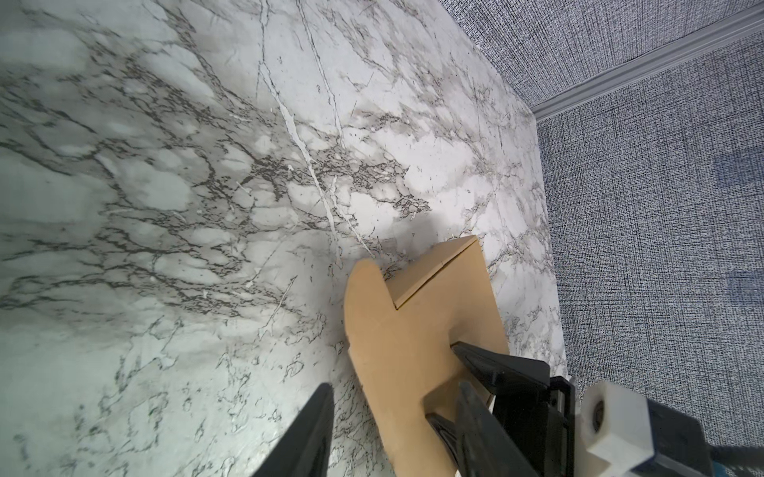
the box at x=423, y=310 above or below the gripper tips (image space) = Above.
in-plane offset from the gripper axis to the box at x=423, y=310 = 3 cm right, 6 cm down.
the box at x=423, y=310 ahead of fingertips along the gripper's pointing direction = 12 cm.
